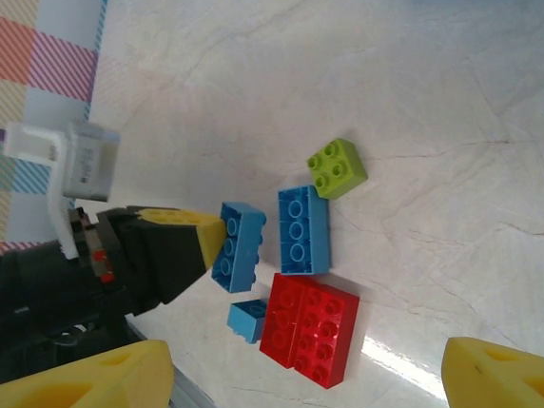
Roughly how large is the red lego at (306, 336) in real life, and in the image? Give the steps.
True size ~ 6.4 cm
Edge pixels: (299, 372), (318, 283)
Size in the image = sqrt((318 - 299)**2 + (372 - 283)**2) = 91 px
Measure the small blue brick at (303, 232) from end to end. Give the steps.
True size ~ 6.3 cm
Edge pixels: (302, 187), (305, 274)
Size in the image = sqrt((305 - 302)**2 + (274 - 187)**2) = 87 px
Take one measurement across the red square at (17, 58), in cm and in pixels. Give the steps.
True size ~ 8.6 cm
Edge pixels: (17, 23), (17, 82)
Size in the image = 82 - 23 = 59 px
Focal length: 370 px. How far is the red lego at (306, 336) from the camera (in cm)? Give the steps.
Distance from the camera = focal length * true size / size in the image = 370 * 6.4 / 91 = 26.0 cm
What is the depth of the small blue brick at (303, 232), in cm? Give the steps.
Distance from the camera = focal length * true size / size in the image = 370 * 6.3 / 87 = 26.8 cm
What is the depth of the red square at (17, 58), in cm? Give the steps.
Distance from the camera = focal length * true size / size in the image = 370 * 8.6 / 59 = 53.9 cm
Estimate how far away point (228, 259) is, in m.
0.271
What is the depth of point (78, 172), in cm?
20.7
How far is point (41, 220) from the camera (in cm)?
65.3
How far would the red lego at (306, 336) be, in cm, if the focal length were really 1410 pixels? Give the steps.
Distance from the camera = focal length * true size / size in the image = 1410 * 6.4 / 91 = 99.2 cm
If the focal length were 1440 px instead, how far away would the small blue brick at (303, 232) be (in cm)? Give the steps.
Distance from the camera = focal length * true size / size in the image = 1440 * 6.3 / 87 = 104.3 cm
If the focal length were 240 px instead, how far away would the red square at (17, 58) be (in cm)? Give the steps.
Distance from the camera = focal length * true size / size in the image = 240 * 8.6 / 59 = 35.0 cm
